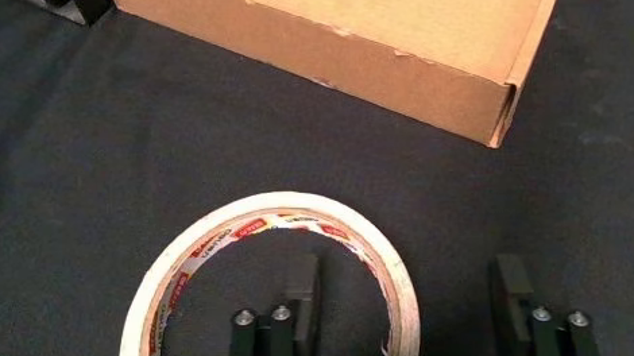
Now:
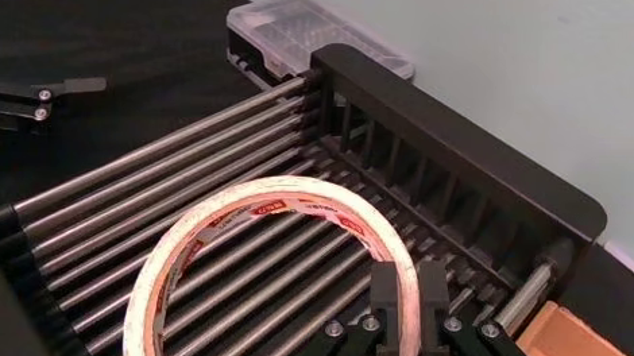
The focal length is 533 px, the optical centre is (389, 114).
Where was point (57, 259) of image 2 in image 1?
out of view
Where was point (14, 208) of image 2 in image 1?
out of view
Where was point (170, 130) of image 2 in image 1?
out of view
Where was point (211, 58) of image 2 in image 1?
out of view
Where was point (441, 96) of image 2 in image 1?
out of view
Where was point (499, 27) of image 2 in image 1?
out of view
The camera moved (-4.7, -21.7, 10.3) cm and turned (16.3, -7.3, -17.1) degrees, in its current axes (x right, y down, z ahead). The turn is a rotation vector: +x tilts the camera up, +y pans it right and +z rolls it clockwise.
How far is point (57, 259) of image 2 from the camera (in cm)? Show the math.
In image 1: out of view, so can't triangulate
Estimated depth ≈ 28.1 cm
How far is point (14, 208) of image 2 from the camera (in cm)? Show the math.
In image 1: out of view, so can't triangulate
Estimated depth ≈ 24.5 cm
